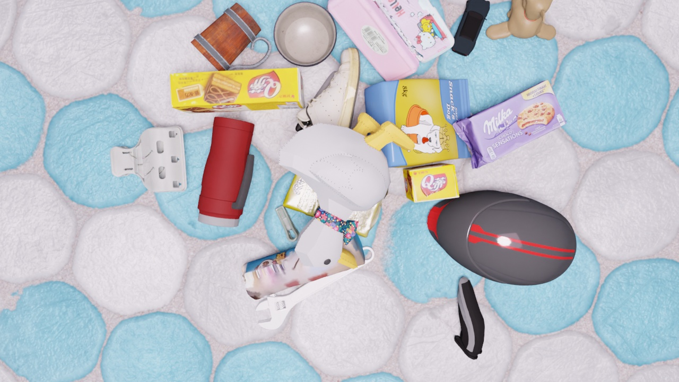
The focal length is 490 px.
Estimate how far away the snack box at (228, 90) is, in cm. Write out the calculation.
Edge pixels: (170, 93), (301, 87)
True size ≈ 24.2 cm
Apparent size = √((301 - 170)² + (93 - 87)²) = 131 px
Distance = focal length · true size / apparent size = 490 · 24.2 / 131 = 90.5 cm
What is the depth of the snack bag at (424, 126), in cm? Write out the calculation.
Edge pixels: (365, 112), (470, 112)
True size ≈ 19.6 cm
Apparent size = 470 - 365 = 105 px
Distance = focal length · true size / apparent size = 490 · 19.6 / 105 = 91.5 cm
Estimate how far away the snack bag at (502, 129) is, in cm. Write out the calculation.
Edge pixels: (466, 145), (558, 101)
True size ≈ 19.1 cm
Apparent size = √((558 - 466)² + (145 - 101)²) = 102 px
Distance = focal length · true size / apparent size = 490 · 19.1 / 102 = 91.8 cm
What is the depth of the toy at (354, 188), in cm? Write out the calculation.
Edge pixels: (398, 128), (300, 261)
True size ≈ 26.9 cm
Apparent size = √((398 - 300)² + (261 - 128)²) = 165 px
Distance = focal length · true size / apparent size = 490 · 26.9 / 165 = 79.9 cm
